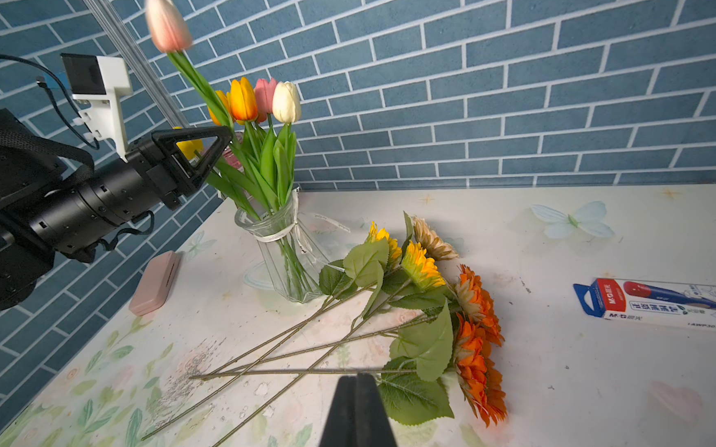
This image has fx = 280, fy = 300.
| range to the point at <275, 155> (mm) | 368 |
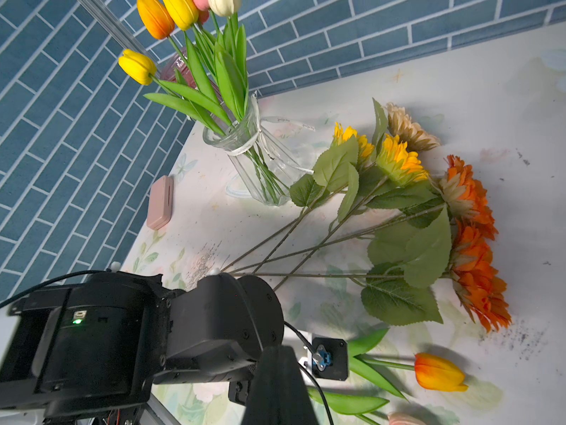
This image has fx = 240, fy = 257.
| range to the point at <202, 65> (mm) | 322 |
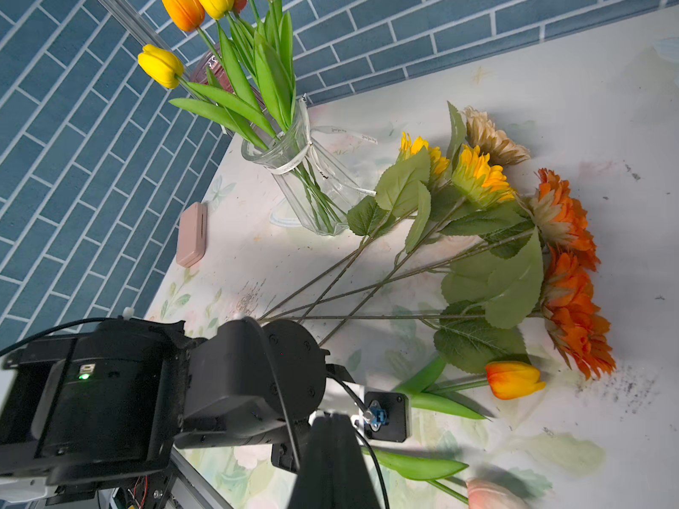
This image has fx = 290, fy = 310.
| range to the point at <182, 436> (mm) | 160 |
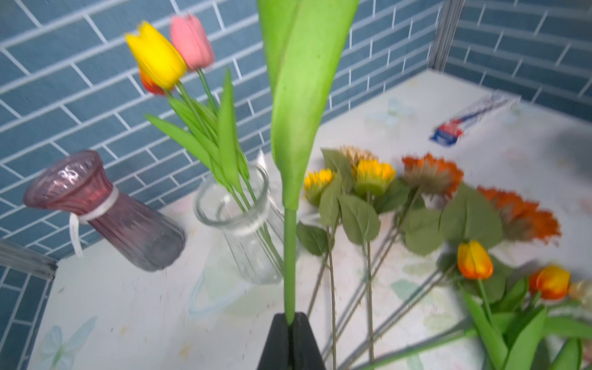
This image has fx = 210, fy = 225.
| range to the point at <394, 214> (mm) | 363 |
